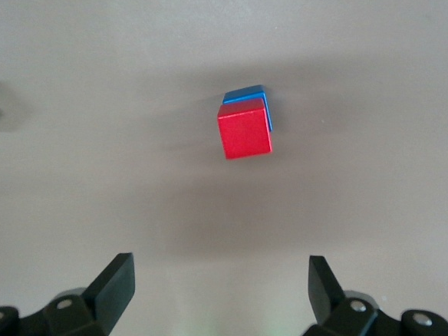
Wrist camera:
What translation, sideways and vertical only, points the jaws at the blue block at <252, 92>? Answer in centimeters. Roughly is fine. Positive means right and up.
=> 2, 11
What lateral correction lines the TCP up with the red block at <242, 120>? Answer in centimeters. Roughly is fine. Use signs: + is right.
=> 1
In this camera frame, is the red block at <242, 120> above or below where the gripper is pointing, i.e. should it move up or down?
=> up
